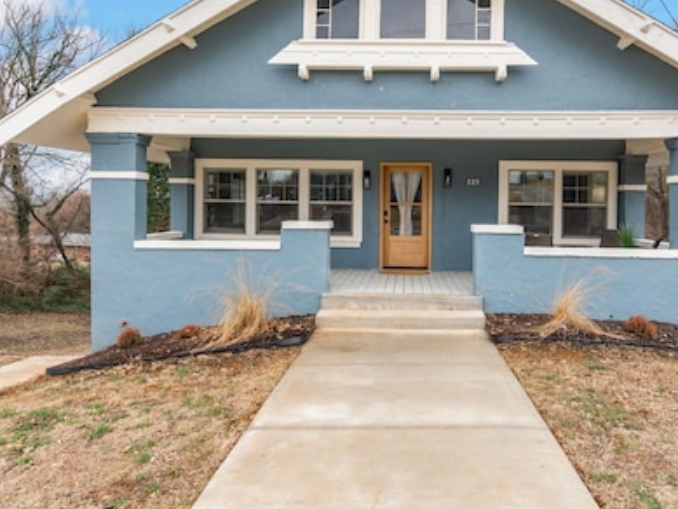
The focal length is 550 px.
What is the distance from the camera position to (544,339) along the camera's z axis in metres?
6.88

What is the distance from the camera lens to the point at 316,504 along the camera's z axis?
3345 millimetres

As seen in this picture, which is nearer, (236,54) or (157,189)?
(236,54)

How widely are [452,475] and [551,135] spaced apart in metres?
5.74

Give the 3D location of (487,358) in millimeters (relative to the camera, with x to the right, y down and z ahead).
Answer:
(1716, 1179, 6231)

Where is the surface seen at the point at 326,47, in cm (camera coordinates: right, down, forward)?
(-16, -304, 785)

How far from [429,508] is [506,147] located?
820cm

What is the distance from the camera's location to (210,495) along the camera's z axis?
349cm

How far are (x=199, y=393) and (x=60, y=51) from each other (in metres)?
18.0

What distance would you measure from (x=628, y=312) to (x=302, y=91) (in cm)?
578

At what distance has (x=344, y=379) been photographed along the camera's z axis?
5664mm

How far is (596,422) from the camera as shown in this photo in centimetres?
446

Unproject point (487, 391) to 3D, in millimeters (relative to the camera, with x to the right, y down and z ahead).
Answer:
(1424, 1293, 5188)

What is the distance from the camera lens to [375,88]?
7.92 metres

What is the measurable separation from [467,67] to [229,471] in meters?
6.19

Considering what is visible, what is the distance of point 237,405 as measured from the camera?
5.13 m

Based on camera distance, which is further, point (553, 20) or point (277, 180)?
point (277, 180)

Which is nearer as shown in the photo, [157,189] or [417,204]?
[417,204]

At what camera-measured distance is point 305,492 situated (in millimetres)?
3489

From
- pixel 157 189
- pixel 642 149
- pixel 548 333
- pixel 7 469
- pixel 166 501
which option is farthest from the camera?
pixel 157 189

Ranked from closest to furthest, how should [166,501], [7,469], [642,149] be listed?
[166,501]
[7,469]
[642,149]

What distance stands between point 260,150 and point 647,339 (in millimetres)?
7364

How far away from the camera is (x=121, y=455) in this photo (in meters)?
4.21
